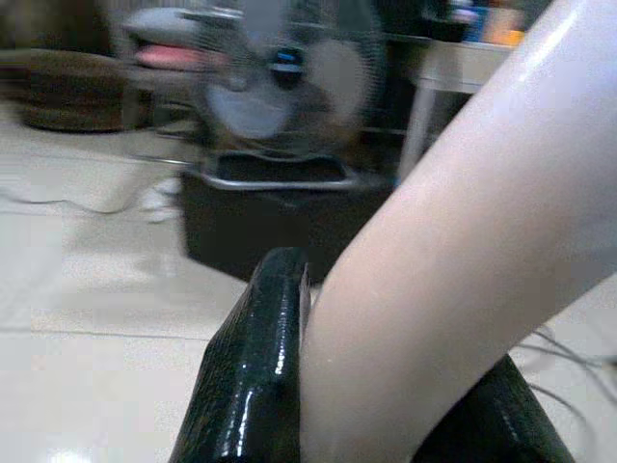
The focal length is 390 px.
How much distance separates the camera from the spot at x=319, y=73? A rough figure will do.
854 millimetres
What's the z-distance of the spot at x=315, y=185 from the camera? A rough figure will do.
939 millimetres
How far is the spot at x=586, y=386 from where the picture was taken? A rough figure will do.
858 millimetres
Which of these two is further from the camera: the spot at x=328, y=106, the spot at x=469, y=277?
the spot at x=328, y=106
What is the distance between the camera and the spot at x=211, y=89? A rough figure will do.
861 millimetres
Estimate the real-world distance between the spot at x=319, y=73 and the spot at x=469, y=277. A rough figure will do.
866 millimetres
